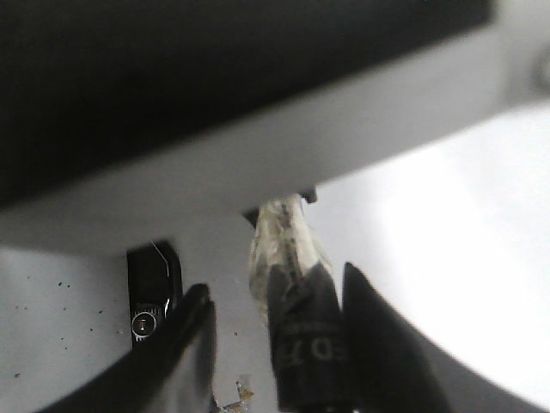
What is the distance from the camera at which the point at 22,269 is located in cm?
57.8

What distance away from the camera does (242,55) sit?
0.124 meters

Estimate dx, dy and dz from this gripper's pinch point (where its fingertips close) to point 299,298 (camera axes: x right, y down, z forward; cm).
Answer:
(0.5, -0.3, 0.2)

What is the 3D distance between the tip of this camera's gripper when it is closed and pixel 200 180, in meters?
0.052

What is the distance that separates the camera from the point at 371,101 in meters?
0.127

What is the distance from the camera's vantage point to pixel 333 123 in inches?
5.07

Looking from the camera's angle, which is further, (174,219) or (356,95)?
(174,219)

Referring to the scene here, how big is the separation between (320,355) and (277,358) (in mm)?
12

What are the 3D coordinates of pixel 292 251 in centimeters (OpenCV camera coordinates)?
(0.7, 1.8, 13.7)

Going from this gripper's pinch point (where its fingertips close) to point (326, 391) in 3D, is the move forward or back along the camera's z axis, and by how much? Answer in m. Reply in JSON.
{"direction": "back", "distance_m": 0.021}

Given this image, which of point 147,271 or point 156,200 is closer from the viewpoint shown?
point 156,200

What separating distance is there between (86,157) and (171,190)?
0.095ft

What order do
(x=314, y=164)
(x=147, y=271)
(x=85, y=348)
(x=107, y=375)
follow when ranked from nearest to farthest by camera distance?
1. (x=107, y=375)
2. (x=314, y=164)
3. (x=85, y=348)
4. (x=147, y=271)

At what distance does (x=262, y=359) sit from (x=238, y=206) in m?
0.986

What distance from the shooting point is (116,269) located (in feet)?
2.737

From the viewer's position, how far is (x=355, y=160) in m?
0.140

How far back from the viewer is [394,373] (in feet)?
0.241

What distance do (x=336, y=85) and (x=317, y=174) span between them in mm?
33

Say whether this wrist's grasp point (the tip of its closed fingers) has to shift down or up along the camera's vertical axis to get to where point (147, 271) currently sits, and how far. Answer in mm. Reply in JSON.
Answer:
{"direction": "down", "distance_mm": 136}

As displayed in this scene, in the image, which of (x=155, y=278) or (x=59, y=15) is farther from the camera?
(x=155, y=278)

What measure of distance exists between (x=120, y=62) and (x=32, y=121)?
4.2 cm

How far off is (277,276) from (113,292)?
2.483ft

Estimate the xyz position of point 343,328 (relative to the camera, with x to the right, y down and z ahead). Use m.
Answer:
(0.018, 0.034, 0.110)

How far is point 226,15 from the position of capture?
12.4 cm

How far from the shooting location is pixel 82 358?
2.183 ft

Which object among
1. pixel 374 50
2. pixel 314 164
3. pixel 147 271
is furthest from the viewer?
pixel 147 271

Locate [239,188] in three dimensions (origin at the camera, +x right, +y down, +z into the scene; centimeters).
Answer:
(-1.1, -0.3, 14.5)
